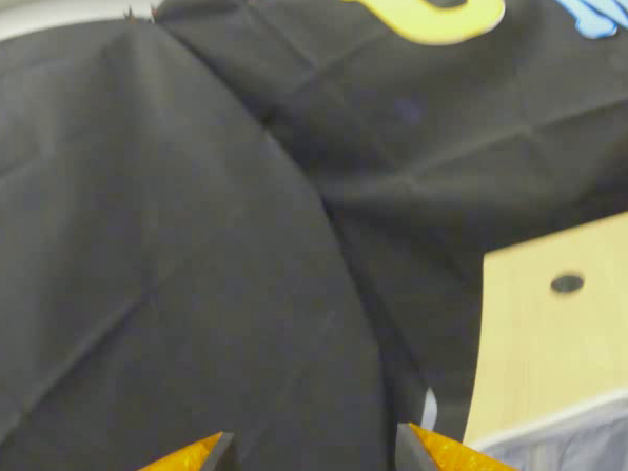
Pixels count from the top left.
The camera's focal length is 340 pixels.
* **the point at (400, 224) depth estimate:** 1.015 m
* **the point at (294, 86) distance from viewpoint:** 0.955 m
* **the point at (332, 454) camera range:** 0.735 m
* **depth to the point at (579, 319):** 0.369 m
* **viewer distance to the point at (312, 324):** 0.901 m
* **line length the point at (579, 319) to the point at (400, 224):** 0.678 m
* **the point at (296, 394) camera range:** 0.752 m
* **direct distance the point at (296, 394)–the point at (312, 324):** 0.230 m
